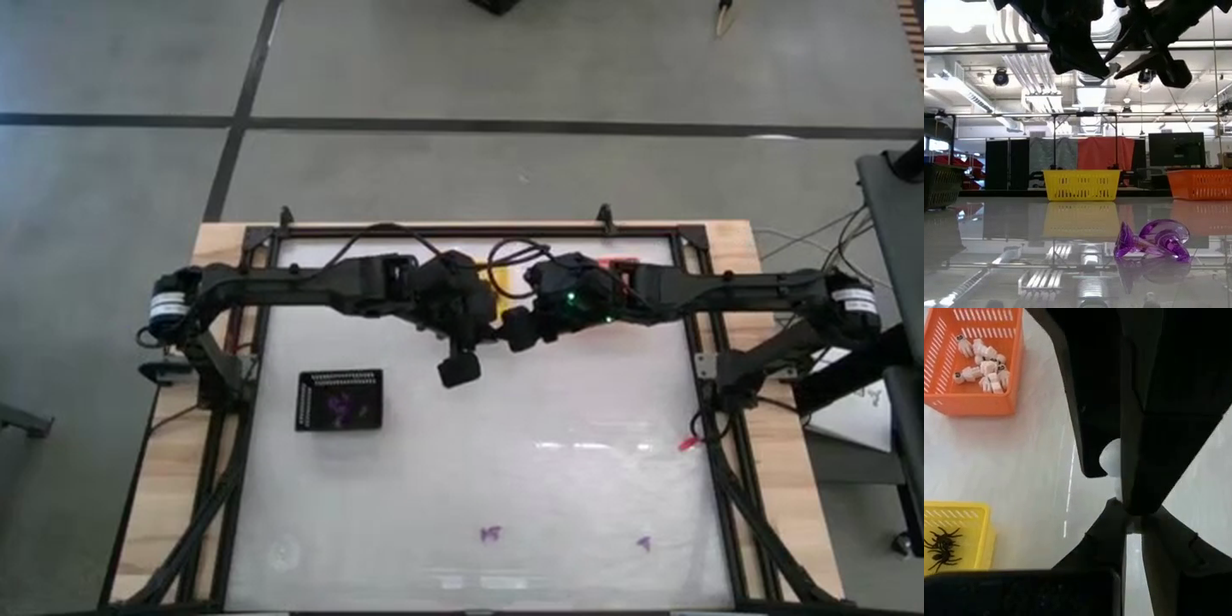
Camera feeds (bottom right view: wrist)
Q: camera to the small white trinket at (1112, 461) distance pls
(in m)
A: About 0.10 m
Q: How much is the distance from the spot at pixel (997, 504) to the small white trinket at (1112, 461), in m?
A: About 0.24 m
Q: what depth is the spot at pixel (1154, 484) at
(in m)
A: About 0.08 m
